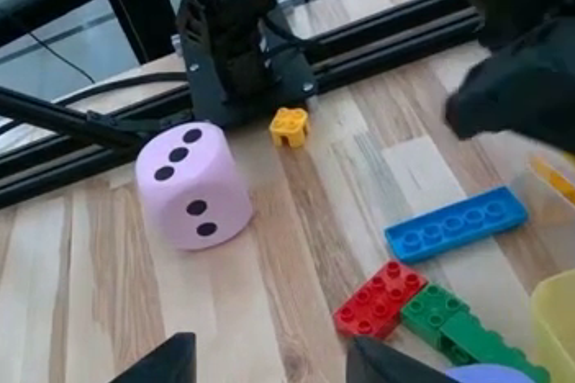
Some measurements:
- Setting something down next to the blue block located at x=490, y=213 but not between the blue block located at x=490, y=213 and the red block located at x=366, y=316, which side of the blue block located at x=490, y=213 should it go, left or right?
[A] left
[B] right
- B
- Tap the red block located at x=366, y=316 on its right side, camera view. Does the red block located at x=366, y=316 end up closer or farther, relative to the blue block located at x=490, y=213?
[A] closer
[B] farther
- B
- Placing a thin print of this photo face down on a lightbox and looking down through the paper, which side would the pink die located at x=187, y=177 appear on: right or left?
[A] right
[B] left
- A
